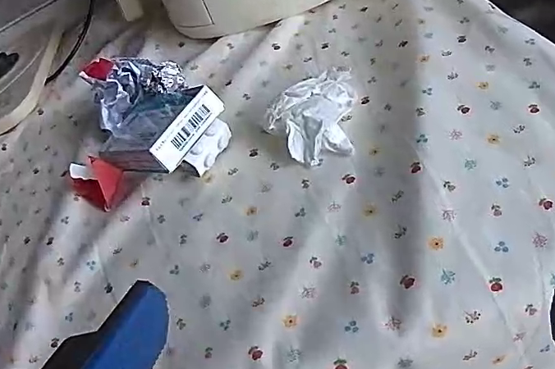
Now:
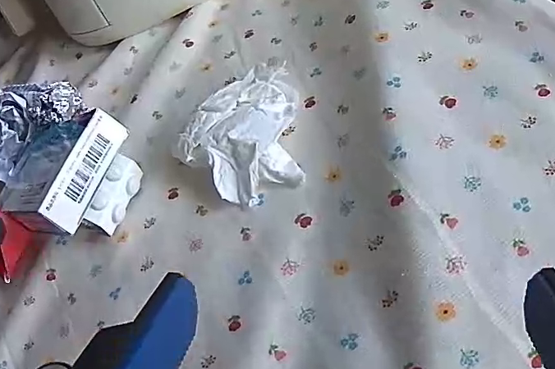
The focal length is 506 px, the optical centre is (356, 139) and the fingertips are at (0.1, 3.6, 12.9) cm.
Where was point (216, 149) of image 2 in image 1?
[292, 122]
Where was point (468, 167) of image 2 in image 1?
[469, 153]
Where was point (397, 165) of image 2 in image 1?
[420, 146]
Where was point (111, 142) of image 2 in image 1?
[211, 111]
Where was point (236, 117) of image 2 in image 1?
[310, 102]
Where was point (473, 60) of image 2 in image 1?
[487, 82]
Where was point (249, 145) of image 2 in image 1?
[317, 122]
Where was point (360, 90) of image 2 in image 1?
[402, 95]
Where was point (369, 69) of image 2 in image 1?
[411, 80]
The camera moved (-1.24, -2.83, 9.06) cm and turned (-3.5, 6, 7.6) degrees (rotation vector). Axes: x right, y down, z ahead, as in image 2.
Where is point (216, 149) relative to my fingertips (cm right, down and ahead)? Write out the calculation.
Same point in image 1: (292, 122)
Lens distortion: small
With the camera's turn undone = (292, 122) rotated by (3.5, -6, -7.6) degrees = (233, 103)
Shift in y = 103 - 149 = -46 px
Pixels from centre = 103 - 139 = -36 px
Depth = (focal length * move down - pixels from centre * move ahead) / shift = (506 * (-2.83) - (-36) * 9.06) / (-46) = (-1431.98 - (-326.16)) / (-46) = -1105.82 / (-46) = 24.0 cm
Right of the camera ~ -6.8 cm
Down from the camera ~ 0.5 cm
Offset = (right, down, depth) - fingertips = (-6.8, 0.5, 24.0) - (0.1, 3.6, 12.9) = (-6.9, -3.1, 11.1) cm
Would the fingertips close on that exact spot? no
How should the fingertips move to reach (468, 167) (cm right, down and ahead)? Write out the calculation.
Same point in image 1: (469, 153)
Lens distortion: small
With the camera's turn undone = (469, 153) rotated by (3.5, -6, -7.6) degrees = (413, 111)
Shift in y = 111 - 167 = -56 px
Pixels from centre = 111 - 139 = -28 px
Depth = (focal length * move down - pixels from centre * move ahead) / shift = (506 * (-2.83) - (-28) * 9.06) / (-56) = (-1431.98 - (-253.68)) / (-56) = -1178.3 / (-56) = 21.0 cm
Right of the camera = (x - centre x) * depth / focal length = (468 - 356) * 21.0 / 506 = 4.6 cm
Down from the camera = (y - centre y) * depth / focal length = (167 - 139) * 21.0 / 506 = 1.2 cm
Offset = (right, down, depth) - fingertips = (4.6, 1.2, 21.0) - (0.1, 3.6, 12.9) = (4.5, -2.4, 8.1) cm
Would the fingertips close on that exact spot? no
